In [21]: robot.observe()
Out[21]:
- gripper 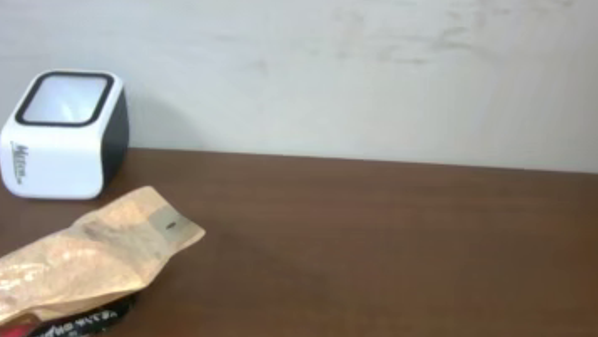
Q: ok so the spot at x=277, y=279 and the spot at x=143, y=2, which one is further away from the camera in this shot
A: spot at x=143, y=2
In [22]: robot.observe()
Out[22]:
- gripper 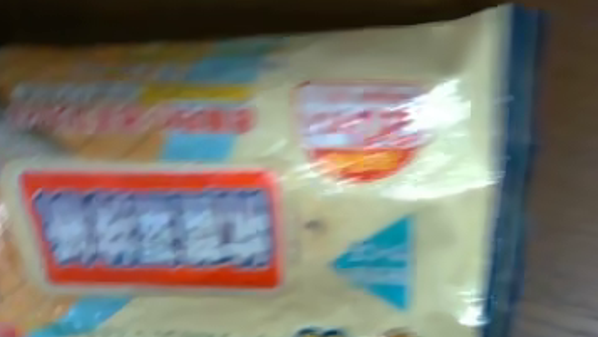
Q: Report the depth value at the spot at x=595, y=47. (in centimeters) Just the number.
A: 15.9
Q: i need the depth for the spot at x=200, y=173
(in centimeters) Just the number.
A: 17.5
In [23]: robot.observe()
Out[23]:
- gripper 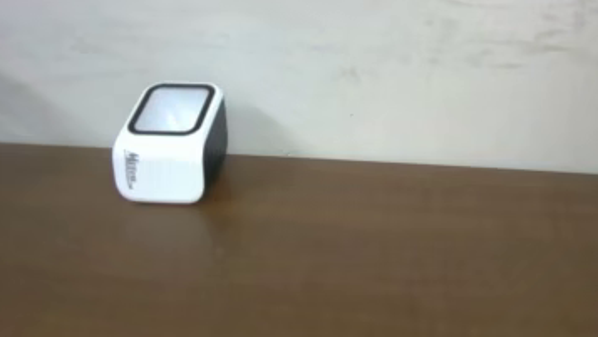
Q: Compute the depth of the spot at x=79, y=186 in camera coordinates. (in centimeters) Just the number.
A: 60.1
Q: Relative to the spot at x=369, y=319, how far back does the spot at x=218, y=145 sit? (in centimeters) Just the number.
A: 23.3
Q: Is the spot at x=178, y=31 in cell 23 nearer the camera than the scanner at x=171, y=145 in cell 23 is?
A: Nope
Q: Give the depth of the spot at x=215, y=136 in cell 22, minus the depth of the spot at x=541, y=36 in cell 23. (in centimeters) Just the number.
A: -37.4
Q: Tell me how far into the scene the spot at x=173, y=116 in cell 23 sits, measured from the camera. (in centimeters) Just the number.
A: 57.6
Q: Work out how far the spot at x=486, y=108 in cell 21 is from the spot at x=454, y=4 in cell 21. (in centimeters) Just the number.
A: 12.0
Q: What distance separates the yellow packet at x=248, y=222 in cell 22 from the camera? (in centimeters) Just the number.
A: 17.6
